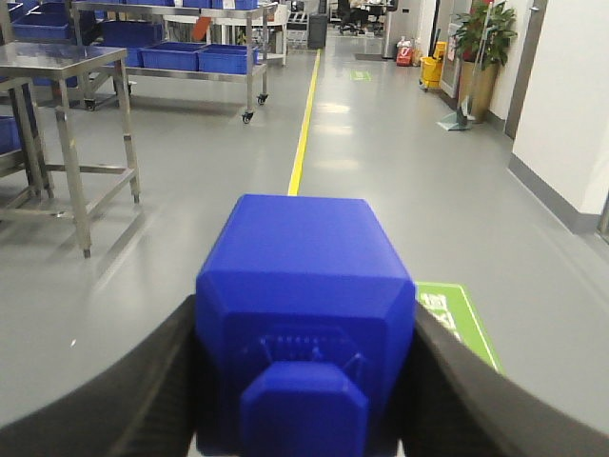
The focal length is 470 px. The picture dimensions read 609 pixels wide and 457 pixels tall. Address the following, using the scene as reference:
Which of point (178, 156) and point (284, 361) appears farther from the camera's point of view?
point (178, 156)

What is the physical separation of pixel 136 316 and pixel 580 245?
2038 mm

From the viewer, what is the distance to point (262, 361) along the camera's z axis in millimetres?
91

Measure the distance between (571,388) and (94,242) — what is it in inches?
75.44

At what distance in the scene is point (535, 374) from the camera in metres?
1.511

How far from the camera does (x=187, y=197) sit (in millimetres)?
2591

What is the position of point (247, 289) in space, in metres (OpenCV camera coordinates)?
(-0.012, 0.016, 0.098)

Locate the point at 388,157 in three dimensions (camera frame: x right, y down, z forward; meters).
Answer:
(0.590, -0.403, 3.362)

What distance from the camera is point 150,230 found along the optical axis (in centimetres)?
222.9

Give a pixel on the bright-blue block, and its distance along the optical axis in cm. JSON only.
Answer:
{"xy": [304, 277], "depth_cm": 10.6}

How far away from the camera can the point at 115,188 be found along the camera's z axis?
7.328ft

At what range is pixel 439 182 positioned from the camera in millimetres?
2972

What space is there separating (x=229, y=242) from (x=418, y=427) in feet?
0.185

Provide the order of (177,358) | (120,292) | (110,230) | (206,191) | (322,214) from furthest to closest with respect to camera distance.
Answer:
(206,191), (110,230), (120,292), (322,214), (177,358)

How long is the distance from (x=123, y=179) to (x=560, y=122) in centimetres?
231.7

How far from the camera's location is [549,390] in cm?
145.1

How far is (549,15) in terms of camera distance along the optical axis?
9.132ft

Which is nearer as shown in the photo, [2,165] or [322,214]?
[322,214]
